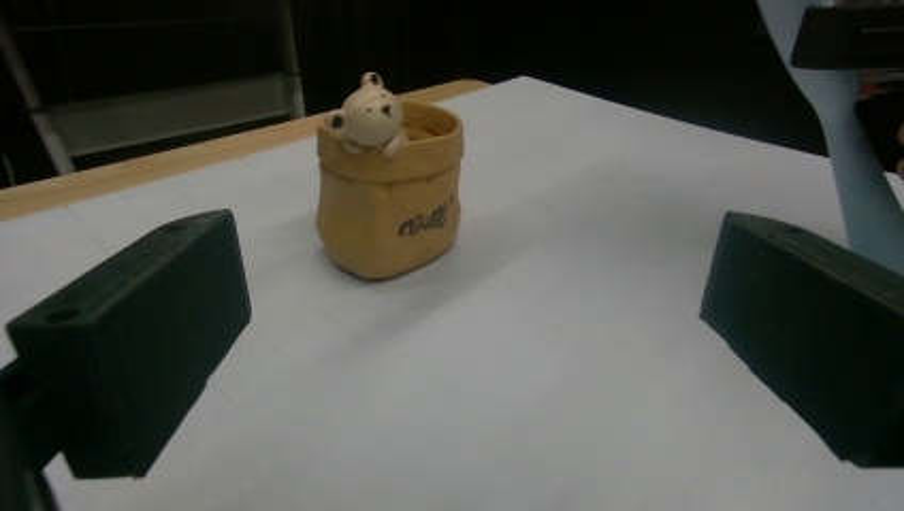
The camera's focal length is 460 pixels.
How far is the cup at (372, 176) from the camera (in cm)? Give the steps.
Physical size ≈ 7.4 cm
Edge pixels: (321, 175), (460, 178)
Apparent size = √((460 − 321)² + (178 − 175)²) = 139 px
Distance = focal length × physical size / apparent size = 460 × 7.4 / 139 = 24.5 cm
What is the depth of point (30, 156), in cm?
126.4
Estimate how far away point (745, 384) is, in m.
0.211
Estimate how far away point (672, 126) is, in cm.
50.2
